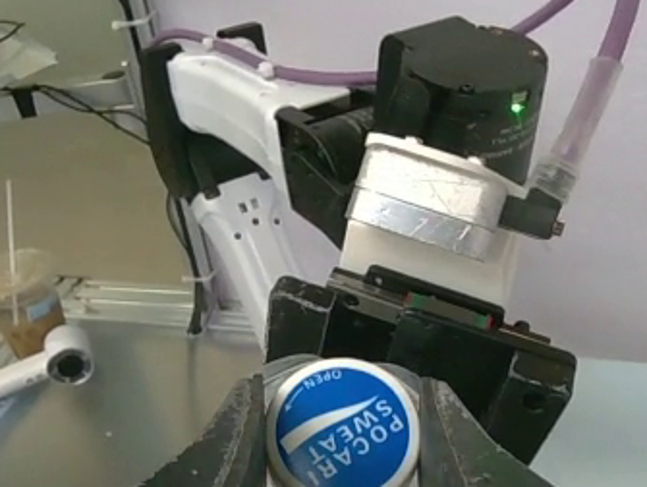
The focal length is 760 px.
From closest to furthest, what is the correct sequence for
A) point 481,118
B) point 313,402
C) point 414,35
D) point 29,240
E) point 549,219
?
point 313,402, point 549,219, point 481,118, point 414,35, point 29,240

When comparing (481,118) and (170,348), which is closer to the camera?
(481,118)

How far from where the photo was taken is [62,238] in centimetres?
104.4

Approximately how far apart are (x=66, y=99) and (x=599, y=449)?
26.49 inches

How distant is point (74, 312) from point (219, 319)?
0.213 meters

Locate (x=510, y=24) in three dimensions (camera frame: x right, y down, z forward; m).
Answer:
(0.178, -0.207, 0.727)

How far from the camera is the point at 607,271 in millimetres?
833

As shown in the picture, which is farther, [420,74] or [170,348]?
[170,348]

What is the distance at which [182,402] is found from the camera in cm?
85.5

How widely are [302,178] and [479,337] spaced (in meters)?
0.164

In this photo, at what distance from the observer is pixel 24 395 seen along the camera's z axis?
90.0 centimetres

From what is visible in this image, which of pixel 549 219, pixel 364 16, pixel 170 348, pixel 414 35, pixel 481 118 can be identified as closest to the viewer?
pixel 549 219

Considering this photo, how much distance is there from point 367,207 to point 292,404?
13.1 centimetres

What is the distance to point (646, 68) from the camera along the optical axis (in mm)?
712

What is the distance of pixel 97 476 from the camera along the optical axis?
77.2cm

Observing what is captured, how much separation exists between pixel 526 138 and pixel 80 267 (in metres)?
0.884

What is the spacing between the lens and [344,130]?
1.249 feet

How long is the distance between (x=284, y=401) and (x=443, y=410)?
3.1 centimetres

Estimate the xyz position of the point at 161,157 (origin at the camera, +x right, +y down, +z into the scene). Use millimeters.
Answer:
(-124, -65, 593)

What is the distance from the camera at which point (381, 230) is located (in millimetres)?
262

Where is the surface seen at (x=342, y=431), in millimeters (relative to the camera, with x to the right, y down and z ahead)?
(3, 34, 133)

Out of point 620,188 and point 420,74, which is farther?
point 620,188

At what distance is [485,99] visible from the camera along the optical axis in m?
0.278
